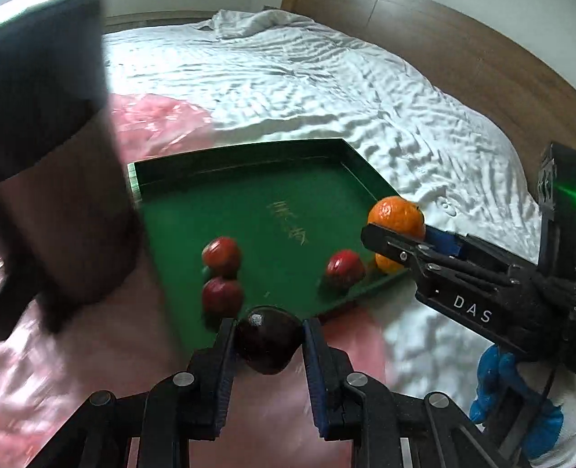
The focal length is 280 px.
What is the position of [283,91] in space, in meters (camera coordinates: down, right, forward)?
(-0.305, -0.006, 0.542)

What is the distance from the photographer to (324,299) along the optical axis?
24.7cm

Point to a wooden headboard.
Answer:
(447, 30)

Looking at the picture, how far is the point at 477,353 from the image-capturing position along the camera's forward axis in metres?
0.228

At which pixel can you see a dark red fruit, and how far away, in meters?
(266, 345), 0.100 meters

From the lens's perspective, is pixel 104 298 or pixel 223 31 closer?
pixel 104 298

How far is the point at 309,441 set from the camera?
14.3 cm

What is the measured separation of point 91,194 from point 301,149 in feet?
0.949

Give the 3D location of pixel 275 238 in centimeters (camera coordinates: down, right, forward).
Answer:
(0.4, -1.3, 28.0)

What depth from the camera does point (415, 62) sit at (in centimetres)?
91.1

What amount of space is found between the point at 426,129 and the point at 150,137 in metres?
0.620

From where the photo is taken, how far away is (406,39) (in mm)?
893

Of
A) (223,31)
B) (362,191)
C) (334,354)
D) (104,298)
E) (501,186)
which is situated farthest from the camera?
(223,31)

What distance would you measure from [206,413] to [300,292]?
0.189 meters

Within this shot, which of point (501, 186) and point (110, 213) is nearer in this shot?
point (110, 213)

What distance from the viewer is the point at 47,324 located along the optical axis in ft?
0.516

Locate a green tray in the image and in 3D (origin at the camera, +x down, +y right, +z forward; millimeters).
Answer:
(311, 162), at (-104, 35, 392)

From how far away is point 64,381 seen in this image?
0.129 metres

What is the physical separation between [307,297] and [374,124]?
16.58 inches

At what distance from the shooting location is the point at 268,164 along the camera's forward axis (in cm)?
35.9
